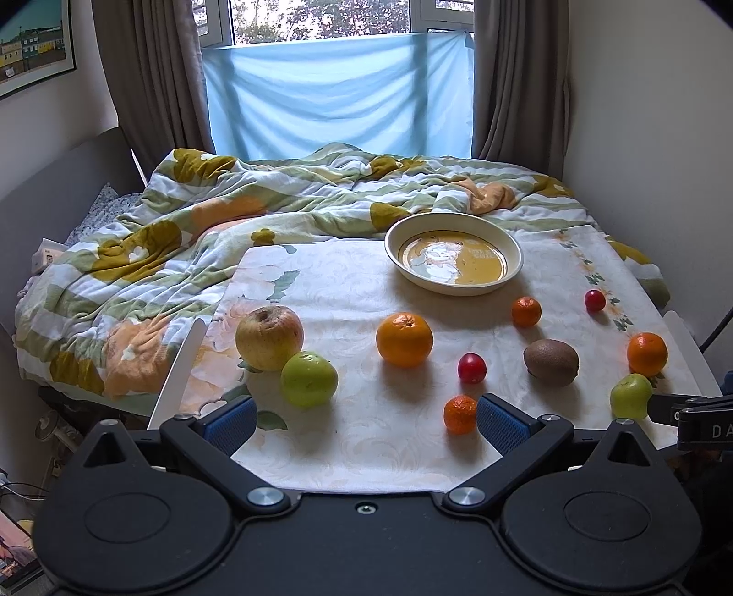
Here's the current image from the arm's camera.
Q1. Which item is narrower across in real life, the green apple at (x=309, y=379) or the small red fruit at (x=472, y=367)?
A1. The small red fruit

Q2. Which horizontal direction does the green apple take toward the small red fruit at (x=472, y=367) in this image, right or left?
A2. Right

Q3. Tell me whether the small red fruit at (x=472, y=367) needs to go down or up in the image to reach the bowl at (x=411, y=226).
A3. Up

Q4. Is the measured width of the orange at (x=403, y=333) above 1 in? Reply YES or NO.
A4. YES

